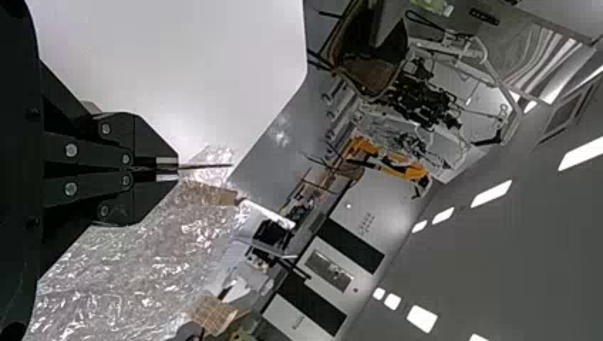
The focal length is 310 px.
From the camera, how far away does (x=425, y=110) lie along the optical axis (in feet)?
9.60

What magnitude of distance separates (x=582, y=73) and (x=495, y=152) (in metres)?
2.78

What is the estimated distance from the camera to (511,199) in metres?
4.50

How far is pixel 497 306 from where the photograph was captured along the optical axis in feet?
10.60

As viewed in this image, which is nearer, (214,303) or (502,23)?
(214,303)

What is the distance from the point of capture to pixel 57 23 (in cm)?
25.9

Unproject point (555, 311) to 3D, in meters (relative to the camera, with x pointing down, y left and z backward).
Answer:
(1.142, -2.025, -2.438)

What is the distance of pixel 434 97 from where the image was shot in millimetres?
2720

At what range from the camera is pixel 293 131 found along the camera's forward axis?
3402 mm

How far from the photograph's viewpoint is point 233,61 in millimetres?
471

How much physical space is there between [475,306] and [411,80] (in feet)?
9.21

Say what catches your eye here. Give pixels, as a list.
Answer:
- bubble wrap [142, 256]

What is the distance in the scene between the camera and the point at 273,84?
0.60m

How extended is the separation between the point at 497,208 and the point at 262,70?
5.33m

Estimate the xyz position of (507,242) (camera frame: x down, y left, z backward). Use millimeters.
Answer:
(927, -2599, -3867)

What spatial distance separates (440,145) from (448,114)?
381.4cm

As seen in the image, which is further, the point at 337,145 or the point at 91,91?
the point at 337,145

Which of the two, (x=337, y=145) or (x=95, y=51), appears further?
(x=337, y=145)
